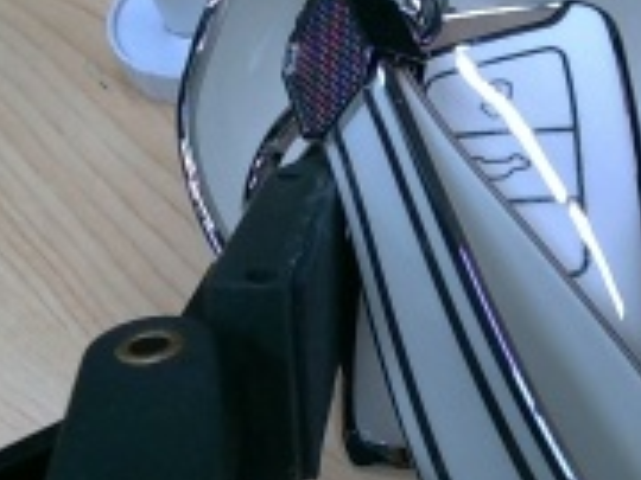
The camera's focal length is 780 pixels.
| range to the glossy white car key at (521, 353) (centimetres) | 7.4 |
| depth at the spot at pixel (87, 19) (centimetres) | 30.2 |
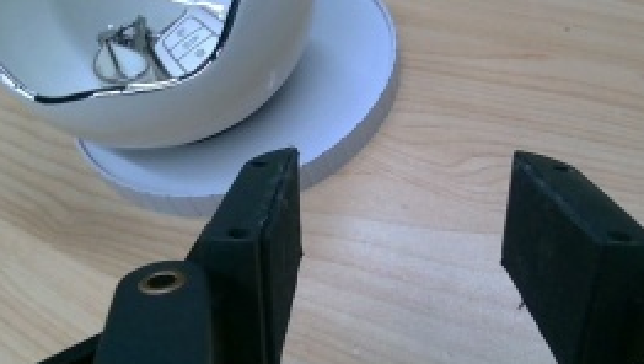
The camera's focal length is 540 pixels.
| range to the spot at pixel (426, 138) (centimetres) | 23.9 |
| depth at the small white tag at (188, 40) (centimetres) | 25.1 |
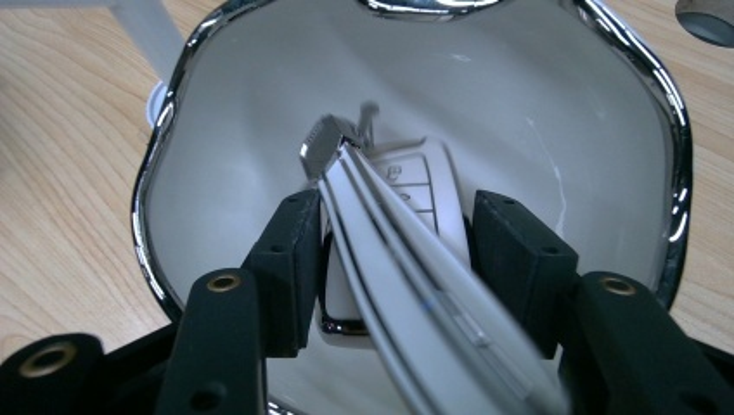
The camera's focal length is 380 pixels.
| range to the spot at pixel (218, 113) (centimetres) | 11.7 |
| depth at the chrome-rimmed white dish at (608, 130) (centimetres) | 9.4 |
